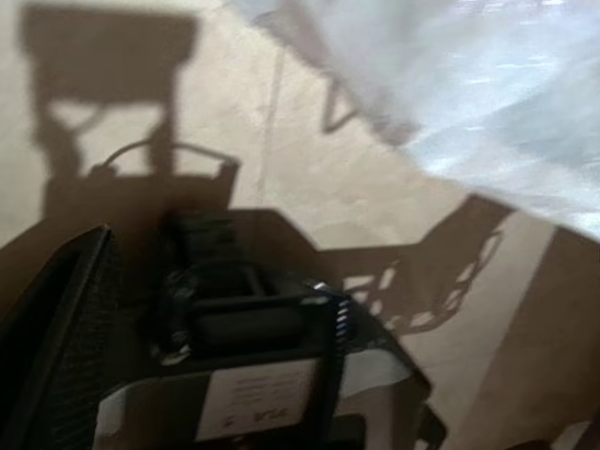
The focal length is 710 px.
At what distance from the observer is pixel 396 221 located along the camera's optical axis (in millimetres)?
903

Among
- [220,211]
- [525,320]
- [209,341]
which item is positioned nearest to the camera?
[209,341]

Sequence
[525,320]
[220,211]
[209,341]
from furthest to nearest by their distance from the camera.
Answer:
1. [525,320]
2. [220,211]
3. [209,341]

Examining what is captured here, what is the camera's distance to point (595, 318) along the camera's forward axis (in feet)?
4.075

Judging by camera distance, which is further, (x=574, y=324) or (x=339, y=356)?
(x=574, y=324)

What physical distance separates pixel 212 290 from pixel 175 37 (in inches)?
9.04

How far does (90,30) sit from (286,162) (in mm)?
247

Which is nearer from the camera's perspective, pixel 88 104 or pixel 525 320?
pixel 88 104

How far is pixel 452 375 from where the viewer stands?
3.848 feet

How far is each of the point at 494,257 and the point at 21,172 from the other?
0.653 m

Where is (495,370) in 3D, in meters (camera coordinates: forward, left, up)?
(1.217, -0.337, -0.251)

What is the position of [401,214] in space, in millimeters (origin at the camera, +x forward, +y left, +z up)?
(898, -126, 13)

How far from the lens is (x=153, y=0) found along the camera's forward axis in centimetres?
63.0

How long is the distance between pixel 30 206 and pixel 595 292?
2.990 ft

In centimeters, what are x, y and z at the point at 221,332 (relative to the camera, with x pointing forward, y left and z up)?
(58.4, 6.5, -8.8)

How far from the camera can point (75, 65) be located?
25.16 inches

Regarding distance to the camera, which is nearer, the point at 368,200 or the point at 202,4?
the point at 202,4

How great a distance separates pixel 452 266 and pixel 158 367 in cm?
55.9

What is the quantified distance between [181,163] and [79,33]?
163 mm

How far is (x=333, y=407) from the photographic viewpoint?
2.043ft

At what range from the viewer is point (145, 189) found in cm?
73.4

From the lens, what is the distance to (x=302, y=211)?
0.832 metres

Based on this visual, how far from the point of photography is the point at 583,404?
1.436 m
